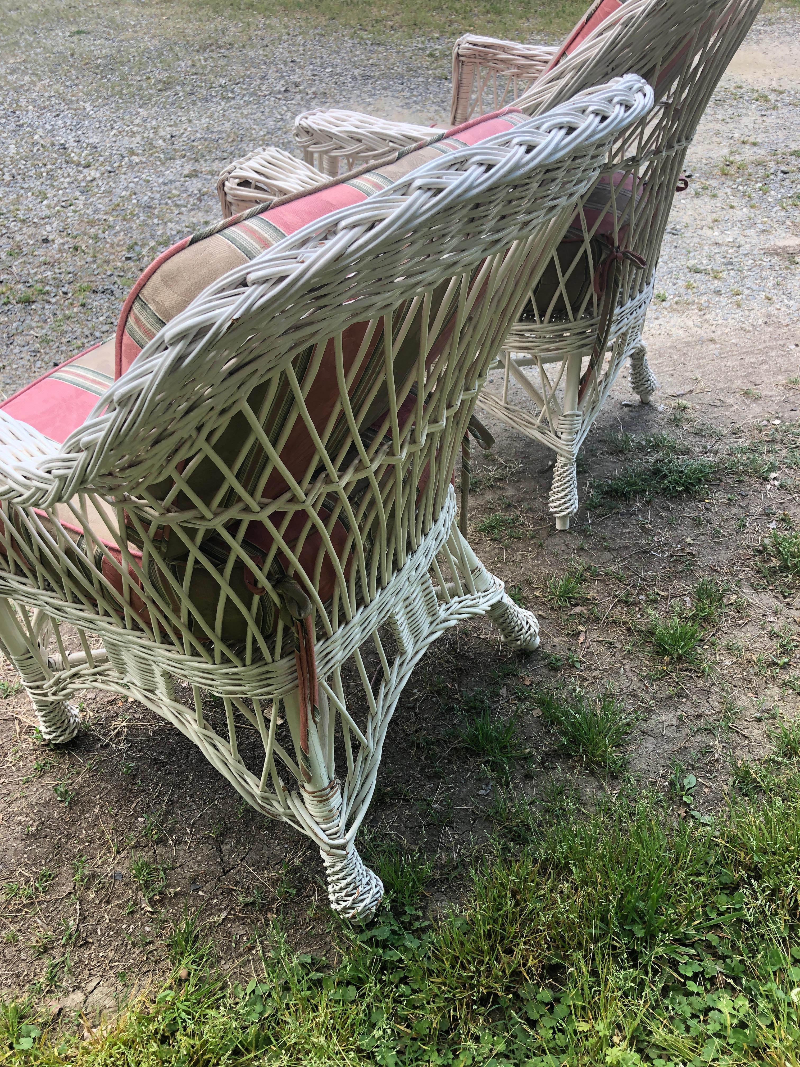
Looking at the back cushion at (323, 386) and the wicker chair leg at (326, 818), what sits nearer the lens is the back cushion.
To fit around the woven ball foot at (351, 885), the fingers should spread 6.4 cm.
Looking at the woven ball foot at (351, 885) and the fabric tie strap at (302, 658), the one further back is the woven ball foot.
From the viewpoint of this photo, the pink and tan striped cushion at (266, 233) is 101.1 cm away.
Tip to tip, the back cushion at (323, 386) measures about 52.0 cm.
